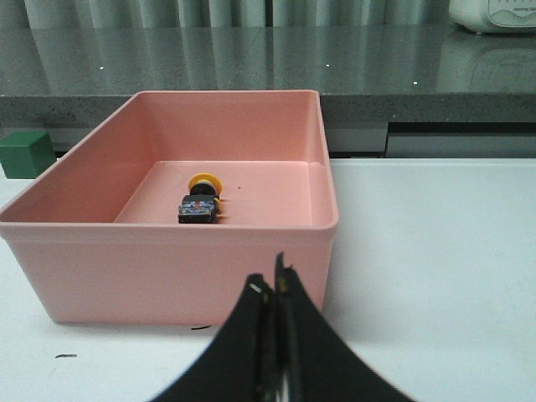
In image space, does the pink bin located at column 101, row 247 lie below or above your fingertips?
above
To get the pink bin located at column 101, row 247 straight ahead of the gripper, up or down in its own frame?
down
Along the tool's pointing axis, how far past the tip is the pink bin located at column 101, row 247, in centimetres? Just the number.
15.5
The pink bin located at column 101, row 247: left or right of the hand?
left
